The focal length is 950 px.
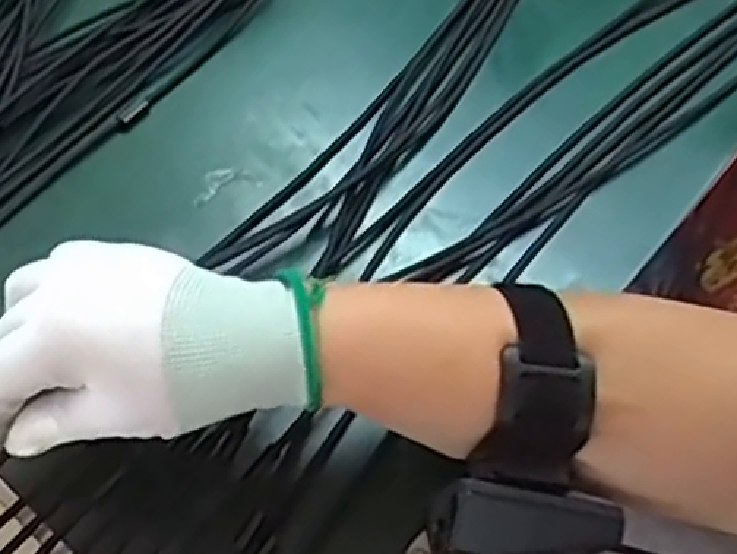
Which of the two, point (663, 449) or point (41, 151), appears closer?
point (663, 449)

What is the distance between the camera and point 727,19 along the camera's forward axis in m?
0.605

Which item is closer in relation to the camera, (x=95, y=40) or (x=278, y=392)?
(x=278, y=392)

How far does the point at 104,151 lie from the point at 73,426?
206mm

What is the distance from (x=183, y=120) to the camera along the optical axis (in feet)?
1.732

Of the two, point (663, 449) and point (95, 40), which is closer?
point (663, 449)

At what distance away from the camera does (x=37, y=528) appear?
38.0 cm

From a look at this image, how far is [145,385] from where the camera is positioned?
1.107ft

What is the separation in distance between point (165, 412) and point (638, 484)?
183 mm

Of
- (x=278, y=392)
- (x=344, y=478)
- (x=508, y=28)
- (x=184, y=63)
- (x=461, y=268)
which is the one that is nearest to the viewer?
(x=278, y=392)

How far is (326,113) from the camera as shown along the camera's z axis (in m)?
0.538

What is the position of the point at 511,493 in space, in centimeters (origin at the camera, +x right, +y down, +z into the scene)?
(5.1, 8.1, 36.3)

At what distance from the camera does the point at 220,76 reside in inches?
21.34

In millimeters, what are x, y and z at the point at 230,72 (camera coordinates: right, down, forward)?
(-81, -118, 541)

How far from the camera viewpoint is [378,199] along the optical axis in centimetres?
50.9

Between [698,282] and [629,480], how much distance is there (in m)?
0.513

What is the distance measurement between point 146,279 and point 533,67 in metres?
0.332

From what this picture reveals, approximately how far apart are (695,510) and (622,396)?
65 millimetres

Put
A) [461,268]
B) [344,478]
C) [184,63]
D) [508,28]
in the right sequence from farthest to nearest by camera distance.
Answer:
1. [508,28]
2. [184,63]
3. [461,268]
4. [344,478]

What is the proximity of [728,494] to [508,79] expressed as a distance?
29.6cm

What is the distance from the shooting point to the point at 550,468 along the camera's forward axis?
1.208 feet

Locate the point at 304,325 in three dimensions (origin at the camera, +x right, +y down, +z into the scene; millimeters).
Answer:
(-24, 18, 342)

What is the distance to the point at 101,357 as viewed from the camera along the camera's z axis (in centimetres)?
33.3
